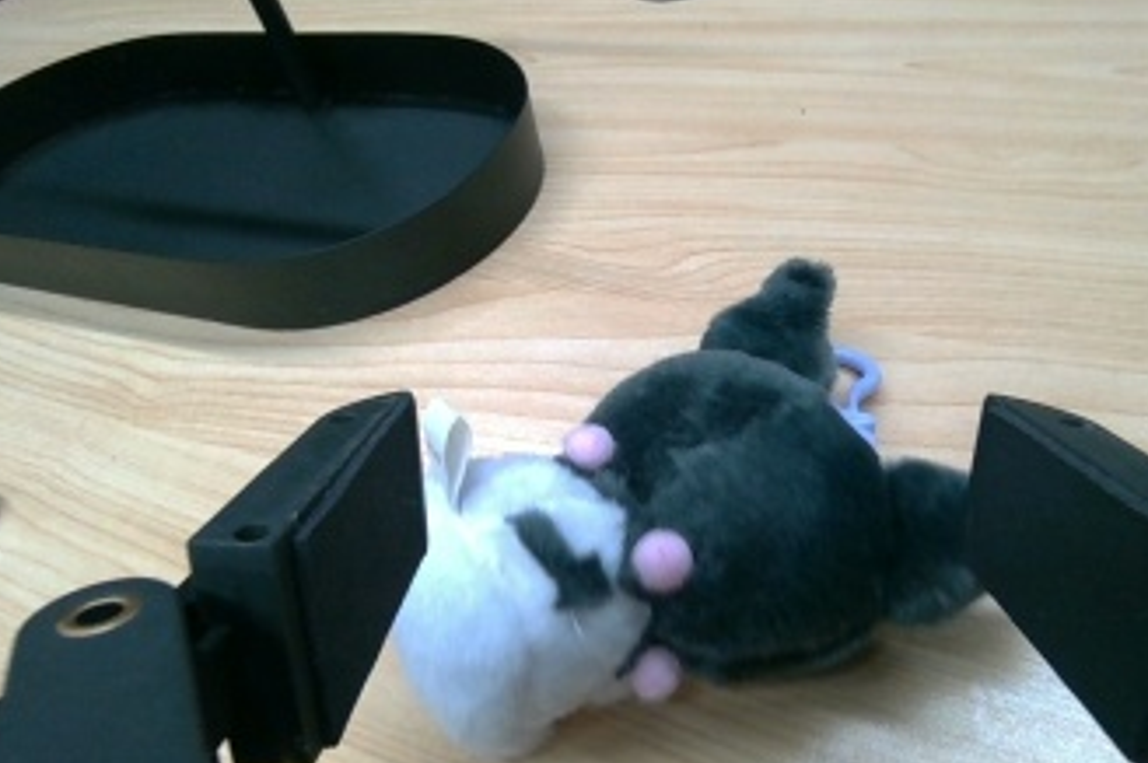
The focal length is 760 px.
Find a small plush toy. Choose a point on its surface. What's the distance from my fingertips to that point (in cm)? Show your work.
Where the fingertips would meet: at (689, 457), depth: about 11.2 cm
Small plush toy: at (677, 533), depth: about 13.9 cm
Forward = object depth - fingertip depth = 13.9 - 11.2 = 2.7 cm
Right of the fingertips: about 0.0 cm
Down from the fingertips: about 1.6 cm
Distance = sqrt(forward^2 + right^2 + down^2) = sqrt(2.7^2 + 0.0^2 + 1.6^2) = 3.1 cm
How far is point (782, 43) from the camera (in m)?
0.342
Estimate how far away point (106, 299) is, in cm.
28.9
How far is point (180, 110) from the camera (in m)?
0.386
